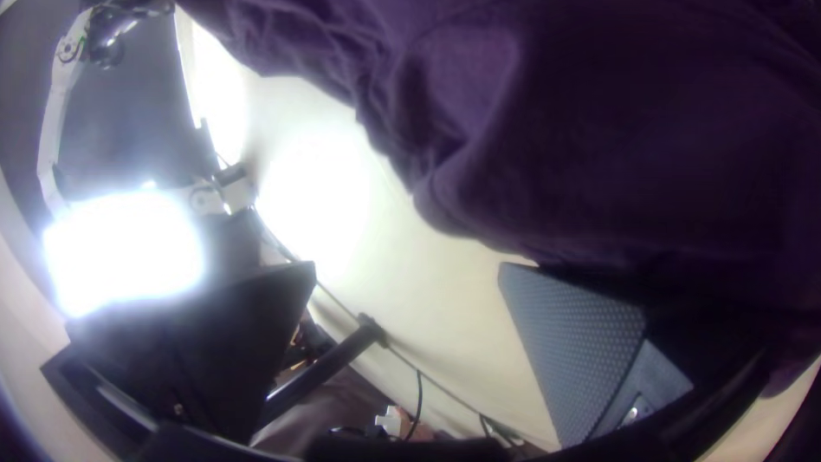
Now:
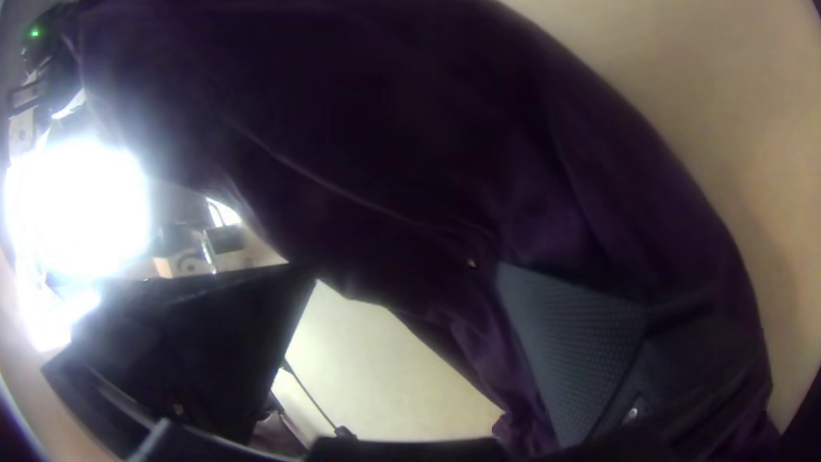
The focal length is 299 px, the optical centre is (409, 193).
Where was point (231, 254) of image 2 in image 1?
[237, 182]
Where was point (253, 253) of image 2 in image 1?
[251, 171]
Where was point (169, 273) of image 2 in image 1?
[185, 218]
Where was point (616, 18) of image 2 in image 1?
out of view
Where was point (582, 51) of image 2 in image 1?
out of view
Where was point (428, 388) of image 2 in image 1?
[364, 173]
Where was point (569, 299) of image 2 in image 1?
on the gripper
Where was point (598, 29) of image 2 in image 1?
out of view
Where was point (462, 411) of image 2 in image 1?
[397, 180]
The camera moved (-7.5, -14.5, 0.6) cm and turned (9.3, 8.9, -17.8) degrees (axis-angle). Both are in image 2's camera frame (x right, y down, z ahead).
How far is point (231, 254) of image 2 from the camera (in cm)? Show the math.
In image 1: (237, 182)
Lens distortion: too large to triangulate
Depth ≈ 40.0 cm
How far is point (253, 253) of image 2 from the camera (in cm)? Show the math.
In image 1: (251, 171)
Lens distortion: too large to triangulate
Depth ≈ 39.0 cm
